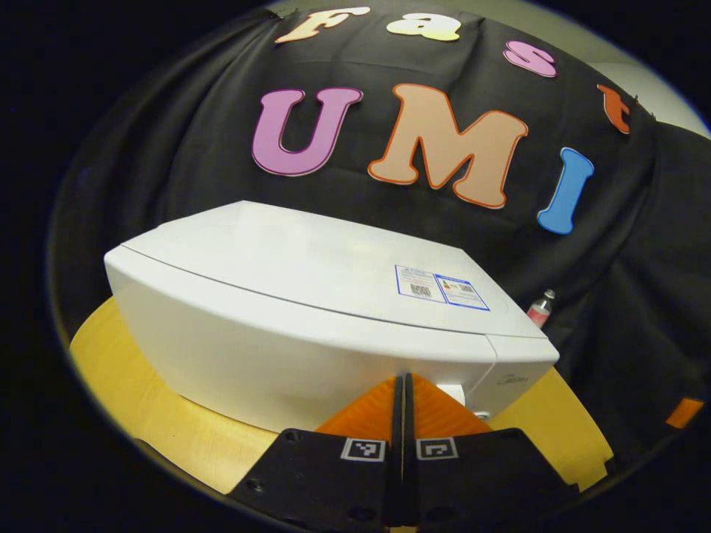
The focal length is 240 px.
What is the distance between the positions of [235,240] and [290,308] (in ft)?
0.367

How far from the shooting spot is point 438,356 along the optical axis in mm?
116

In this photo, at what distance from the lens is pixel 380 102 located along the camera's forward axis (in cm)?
43.2

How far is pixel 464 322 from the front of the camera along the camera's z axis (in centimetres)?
14.6

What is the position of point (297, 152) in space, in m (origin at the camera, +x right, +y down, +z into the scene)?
(-0.163, -0.330, 0.533)

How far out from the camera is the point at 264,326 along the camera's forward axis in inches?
4.49

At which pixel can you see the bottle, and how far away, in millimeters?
[541, 307], 395 millimeters

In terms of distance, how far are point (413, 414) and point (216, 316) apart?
0.116m

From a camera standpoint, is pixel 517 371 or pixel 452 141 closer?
pixel 517 371

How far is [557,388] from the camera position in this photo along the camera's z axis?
0.996 ft

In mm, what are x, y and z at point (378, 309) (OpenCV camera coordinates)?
(14, 30, 145)

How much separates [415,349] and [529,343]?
9.5cm

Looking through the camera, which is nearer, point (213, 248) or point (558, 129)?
point (213, 248)

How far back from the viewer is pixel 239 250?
0.178 meters

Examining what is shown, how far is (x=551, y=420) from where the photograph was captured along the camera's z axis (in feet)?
0.737

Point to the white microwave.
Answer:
[312, 296]

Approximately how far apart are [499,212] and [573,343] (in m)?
0.619

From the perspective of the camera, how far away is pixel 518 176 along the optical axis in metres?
0.441
